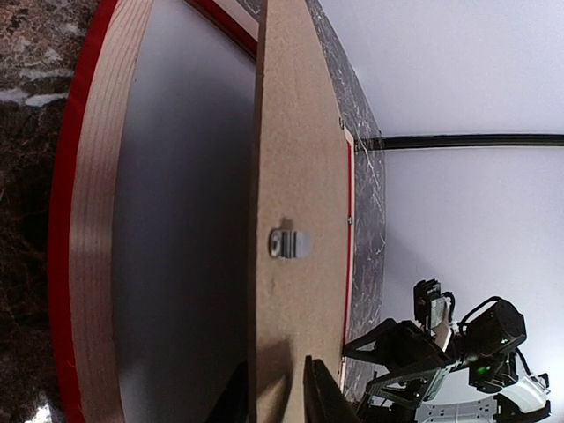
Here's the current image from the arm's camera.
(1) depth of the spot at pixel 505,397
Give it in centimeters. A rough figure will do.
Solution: Around 41 cm
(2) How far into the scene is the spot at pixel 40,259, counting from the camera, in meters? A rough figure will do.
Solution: Around 0.08 m
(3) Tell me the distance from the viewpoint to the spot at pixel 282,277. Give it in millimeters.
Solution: Around 89 mm
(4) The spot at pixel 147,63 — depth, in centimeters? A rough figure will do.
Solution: Around 12 cm
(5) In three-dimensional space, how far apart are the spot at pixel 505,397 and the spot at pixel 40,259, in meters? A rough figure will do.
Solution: Around 0.75 m
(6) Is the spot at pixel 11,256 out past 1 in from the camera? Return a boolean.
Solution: True
